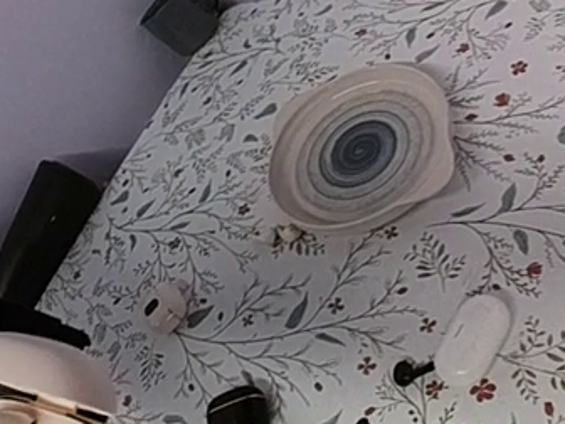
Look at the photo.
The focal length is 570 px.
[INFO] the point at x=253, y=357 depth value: 48.1 centimetres
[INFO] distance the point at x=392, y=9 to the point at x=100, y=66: 43.4 centimetres
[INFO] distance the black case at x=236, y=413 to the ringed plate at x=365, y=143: 26.7 centimetres
